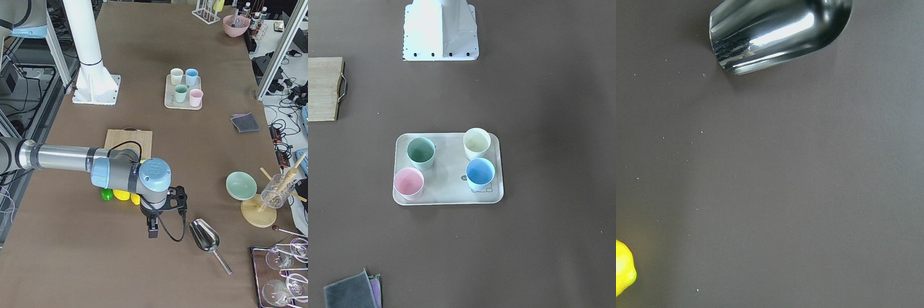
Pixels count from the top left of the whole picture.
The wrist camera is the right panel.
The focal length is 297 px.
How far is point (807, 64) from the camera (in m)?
0.330
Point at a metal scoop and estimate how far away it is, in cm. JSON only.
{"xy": [776, 28], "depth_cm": 30.2}
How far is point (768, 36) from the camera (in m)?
0.304
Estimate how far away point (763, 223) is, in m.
0.340
